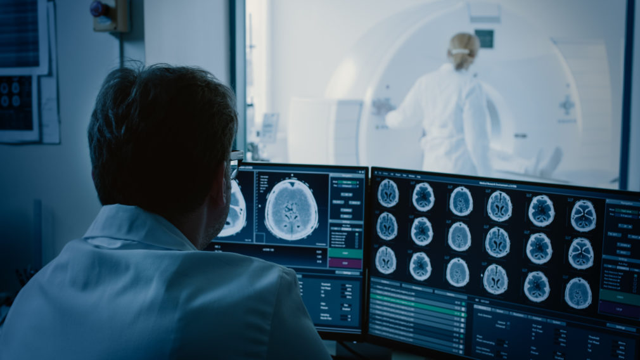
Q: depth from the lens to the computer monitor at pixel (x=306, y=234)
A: 140.7 centimeters.
